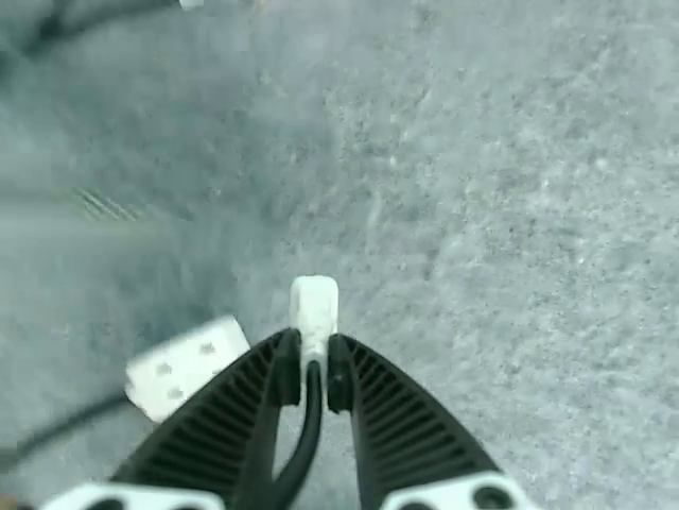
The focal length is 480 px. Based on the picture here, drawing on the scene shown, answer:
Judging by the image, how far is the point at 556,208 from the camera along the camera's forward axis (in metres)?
0.21

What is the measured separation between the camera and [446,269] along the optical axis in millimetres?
212

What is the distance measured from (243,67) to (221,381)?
0.556ft

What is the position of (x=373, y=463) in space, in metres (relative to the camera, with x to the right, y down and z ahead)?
(0.004, 0.038, 0.087)

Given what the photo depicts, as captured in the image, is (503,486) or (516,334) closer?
(503,486)

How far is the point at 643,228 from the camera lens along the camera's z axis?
0.21 m

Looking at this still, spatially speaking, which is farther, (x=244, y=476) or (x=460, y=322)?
(x=460, y=322)

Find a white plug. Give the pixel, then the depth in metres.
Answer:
(315, 303), 0.141 metres

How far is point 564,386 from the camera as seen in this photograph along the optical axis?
20.7cm

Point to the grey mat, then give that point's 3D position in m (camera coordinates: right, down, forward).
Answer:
[509,213], at (0.070, -0.019, 0.211)

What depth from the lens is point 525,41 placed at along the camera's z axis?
217 millimetres

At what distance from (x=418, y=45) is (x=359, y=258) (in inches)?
4.01

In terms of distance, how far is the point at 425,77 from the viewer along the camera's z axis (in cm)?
21.9

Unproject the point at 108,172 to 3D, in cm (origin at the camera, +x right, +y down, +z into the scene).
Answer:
(-11.4, -3.9, 22.5)

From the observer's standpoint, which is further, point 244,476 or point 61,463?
point 61,463

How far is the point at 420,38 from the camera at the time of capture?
221 mm

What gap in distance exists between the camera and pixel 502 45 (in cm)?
21.8

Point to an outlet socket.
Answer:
[186,367]

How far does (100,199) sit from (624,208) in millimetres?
236
